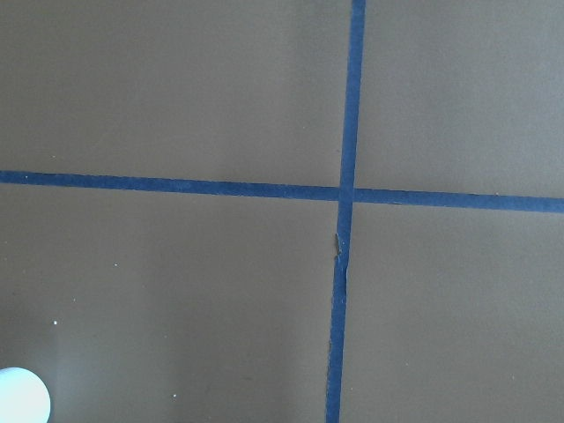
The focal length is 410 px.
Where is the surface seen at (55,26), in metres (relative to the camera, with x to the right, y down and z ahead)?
(-0.177, -0.142, 0.315)

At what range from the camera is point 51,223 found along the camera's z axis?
313mm

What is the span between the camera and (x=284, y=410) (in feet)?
0.97

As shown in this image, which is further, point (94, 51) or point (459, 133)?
point (94, 51)

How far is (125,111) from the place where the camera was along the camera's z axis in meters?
0.31

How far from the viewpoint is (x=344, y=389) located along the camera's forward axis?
29.3cm

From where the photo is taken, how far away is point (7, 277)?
1.037 ft

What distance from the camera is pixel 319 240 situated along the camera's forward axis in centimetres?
29.6

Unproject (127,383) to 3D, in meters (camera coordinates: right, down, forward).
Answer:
(-0.117, 0.131, 0.307)

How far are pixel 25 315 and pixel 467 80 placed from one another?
37.3cm

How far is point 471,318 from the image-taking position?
0.940 feet

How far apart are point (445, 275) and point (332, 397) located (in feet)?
0.39

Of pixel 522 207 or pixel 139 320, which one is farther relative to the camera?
pixel 139 320

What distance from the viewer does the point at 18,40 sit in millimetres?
317

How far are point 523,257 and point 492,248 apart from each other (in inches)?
0.88

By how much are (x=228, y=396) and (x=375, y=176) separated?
19.4 cm

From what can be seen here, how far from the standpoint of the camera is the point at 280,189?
29.9 centimetres

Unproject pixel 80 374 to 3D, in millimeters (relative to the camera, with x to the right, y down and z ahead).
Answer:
(-154, 126, 310)

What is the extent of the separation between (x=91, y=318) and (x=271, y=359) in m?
0.14

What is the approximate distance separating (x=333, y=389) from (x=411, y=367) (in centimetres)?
5.8
